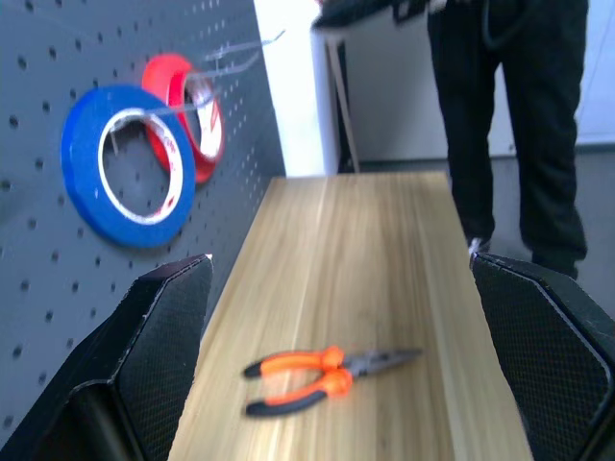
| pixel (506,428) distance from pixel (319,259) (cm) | 25.5 |
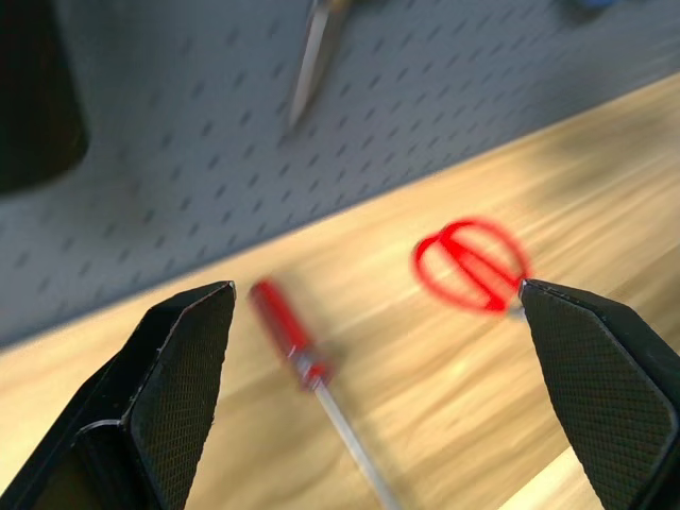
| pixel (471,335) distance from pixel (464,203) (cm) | 13.5 |
